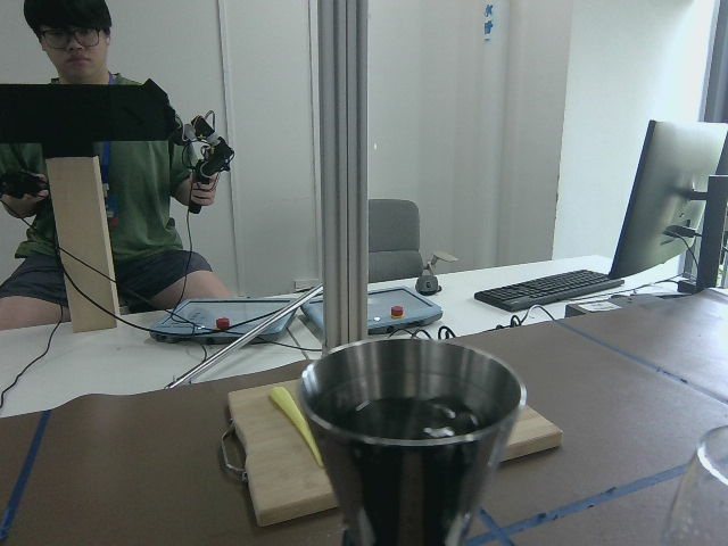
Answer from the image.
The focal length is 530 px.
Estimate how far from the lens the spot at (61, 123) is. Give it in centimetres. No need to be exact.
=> Roughly 112 cm
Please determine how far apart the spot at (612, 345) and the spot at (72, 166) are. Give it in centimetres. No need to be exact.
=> Roughly 114 cm
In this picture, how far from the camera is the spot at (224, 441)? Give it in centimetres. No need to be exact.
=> Roughly 59 cm
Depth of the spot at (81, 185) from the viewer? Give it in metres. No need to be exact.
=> Roughly 1.18 m
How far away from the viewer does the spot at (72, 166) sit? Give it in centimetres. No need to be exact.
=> Roughly 116 cm
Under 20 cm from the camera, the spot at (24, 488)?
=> No
